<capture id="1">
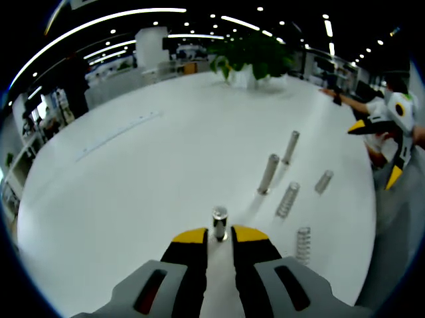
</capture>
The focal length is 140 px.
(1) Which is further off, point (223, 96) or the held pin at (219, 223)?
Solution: point (223, 96)
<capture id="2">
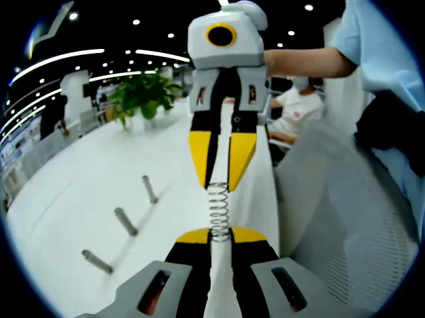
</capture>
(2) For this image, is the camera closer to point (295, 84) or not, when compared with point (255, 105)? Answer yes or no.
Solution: No.
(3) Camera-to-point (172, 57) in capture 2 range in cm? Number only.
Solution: 428.4
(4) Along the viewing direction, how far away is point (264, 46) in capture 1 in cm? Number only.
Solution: 38.1
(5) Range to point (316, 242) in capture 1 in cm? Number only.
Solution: 11.5
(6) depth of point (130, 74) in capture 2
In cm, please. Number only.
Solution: 400.5
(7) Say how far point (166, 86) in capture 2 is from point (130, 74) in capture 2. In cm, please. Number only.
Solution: 569.7
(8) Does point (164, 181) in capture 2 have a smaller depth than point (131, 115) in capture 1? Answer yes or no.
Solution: Yes.
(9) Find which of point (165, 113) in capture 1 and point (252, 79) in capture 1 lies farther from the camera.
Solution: point (252, 79) in capture 1
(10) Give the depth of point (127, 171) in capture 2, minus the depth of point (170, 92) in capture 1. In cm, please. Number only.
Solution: -23.3
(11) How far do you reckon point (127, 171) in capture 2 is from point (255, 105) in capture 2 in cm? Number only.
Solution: 34.8
